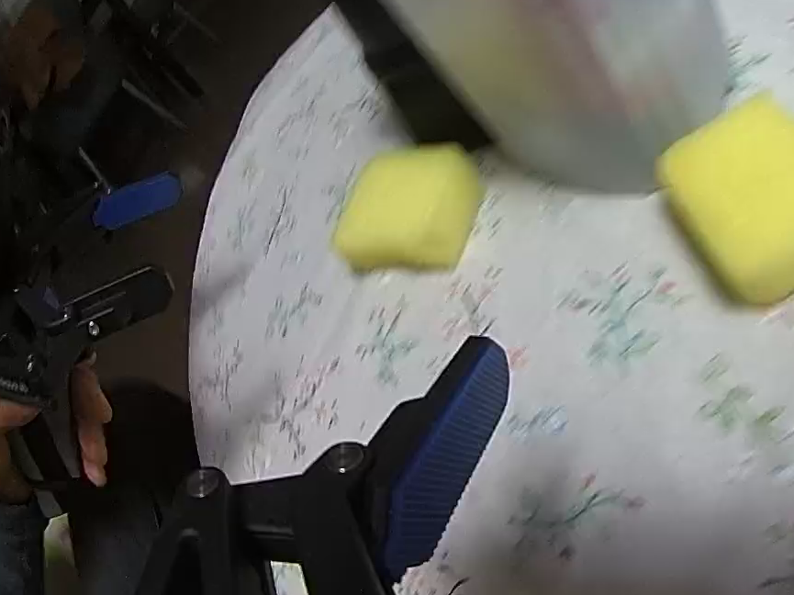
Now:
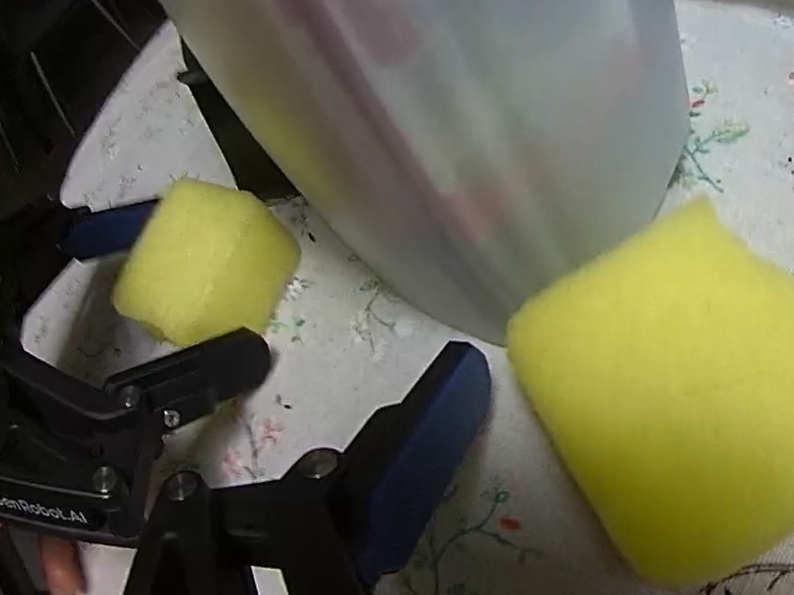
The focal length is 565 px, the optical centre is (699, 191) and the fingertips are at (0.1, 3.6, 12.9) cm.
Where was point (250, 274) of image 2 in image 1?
[457, 197]
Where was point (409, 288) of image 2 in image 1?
[585, 171]
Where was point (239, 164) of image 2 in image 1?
[427, 132]
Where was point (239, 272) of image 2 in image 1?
[451, 196]
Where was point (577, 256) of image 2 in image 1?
[686, 128]
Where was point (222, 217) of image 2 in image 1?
[429, 164]
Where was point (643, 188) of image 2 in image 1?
[710, 97]
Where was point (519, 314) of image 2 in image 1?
[659, 162]
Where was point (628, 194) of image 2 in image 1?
[703, 100]
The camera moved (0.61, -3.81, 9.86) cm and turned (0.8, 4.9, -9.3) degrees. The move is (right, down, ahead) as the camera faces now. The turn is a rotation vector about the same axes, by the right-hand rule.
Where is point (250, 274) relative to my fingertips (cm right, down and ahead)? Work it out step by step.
Match in image 1: (457, 197)
Lens distortion: too large to triangulate
Depth ~ 12.4 cm
Right of the camera ~ -13.1 cm
Down from the camera ~ 2.4 cm
Offset = (right, down, depth) - fingertips = (-13.1, 2.4, 12.4) - (0.1, 3.6, 12.9) = (-13.2, -1.2, -0.5) cm
Between the fingers? no
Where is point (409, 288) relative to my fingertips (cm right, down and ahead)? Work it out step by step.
Match in image 1: (585, 171)
Lens distortion: too large to triangulate
Depth ~ 11.8 cm
Right of the camera ~ -6.8 cm
Down from the camera ~ 2.3 cm
Offset = (right, down, depth) - fingertips = (-6.8, 2.3, 11.8) - (0.1, 3.6, 12.9) = (-6.9, -1.3, -1.1) cm
Between the fingers? no
